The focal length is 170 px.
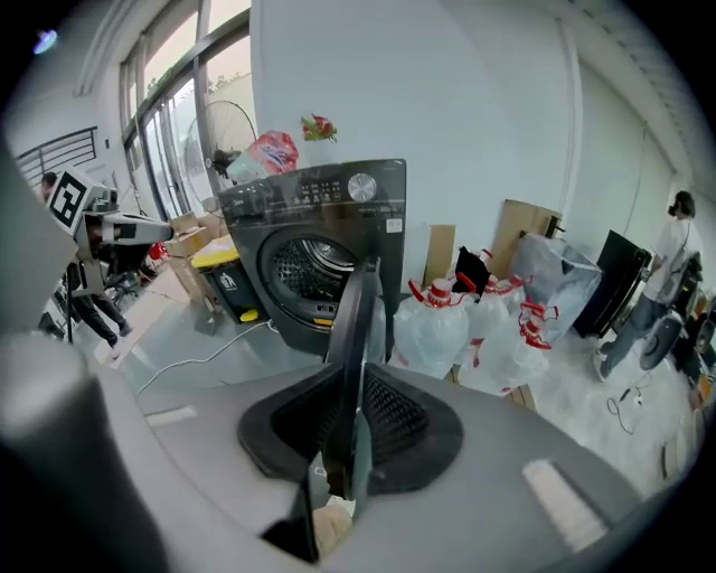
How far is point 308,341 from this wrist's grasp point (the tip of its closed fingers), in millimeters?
768

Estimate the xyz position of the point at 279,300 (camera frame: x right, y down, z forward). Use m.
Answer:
(-0.327, 0.088, 0.687)

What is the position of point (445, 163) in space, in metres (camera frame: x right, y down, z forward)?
(0.547, -0.700, 0.825)

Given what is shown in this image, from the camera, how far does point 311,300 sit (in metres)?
0.72

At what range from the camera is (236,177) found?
1.409ft

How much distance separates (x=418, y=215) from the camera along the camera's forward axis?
1.04 m

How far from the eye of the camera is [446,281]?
486 millimetres

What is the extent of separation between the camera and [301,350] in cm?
87.9

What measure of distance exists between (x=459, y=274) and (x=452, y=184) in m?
0.74

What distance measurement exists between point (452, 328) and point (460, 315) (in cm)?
5.0

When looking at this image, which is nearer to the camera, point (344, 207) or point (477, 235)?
point (344, 207)

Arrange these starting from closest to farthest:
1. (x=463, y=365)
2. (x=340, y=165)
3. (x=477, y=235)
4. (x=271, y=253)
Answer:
(x=340, y=165)
(x=271, y=253)
(x=463, y=365)
(x=477, y=235)

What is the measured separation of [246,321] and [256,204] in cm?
94.1

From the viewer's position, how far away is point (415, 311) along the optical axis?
50.1 centimetres

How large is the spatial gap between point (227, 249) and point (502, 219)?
175.0 cm

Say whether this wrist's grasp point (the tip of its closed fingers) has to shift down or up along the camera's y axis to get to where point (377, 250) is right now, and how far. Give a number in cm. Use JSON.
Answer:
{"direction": "up", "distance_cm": 13.5}

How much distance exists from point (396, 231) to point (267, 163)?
0.47 m

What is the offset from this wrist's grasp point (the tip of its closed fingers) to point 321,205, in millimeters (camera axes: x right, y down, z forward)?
(-77, -240, 292)

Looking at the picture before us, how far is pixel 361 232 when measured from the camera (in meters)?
0.43

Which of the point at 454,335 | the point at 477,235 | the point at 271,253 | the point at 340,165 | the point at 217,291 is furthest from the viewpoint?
the point at 477,235

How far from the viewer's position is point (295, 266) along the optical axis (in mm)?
656

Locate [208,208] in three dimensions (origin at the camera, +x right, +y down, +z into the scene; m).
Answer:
(-1.382, -0.674, 1.222)

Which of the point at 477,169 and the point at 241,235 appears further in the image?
the point at 477,169

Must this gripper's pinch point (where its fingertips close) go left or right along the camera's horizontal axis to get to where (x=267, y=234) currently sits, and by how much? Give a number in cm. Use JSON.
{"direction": "left", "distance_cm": 26.1}

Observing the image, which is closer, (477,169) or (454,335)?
(454,335)

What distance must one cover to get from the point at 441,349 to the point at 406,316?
0.15 metres

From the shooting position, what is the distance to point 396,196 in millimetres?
364
